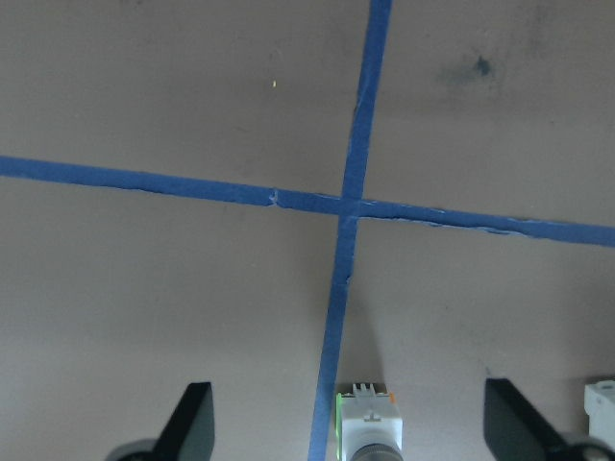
The camera sees the surface at (x=109, y=423) at a depth of 26 cm.
Relative to the camera, the surface at (x=332, y=336) sits at a depth of 25 cm.
The surface at (x=172, y=370) lies at roughly 25 cm from the camera.
Measured from the camera, the surface at (x=164, y=356) is 25 cm away.
The estimated distance from the surface at (x=149, y=427) to the surface at (x=41, y=96) is 19 cm.
The distance between the lens and the surface at (x=41, y=96) is 23 cm.
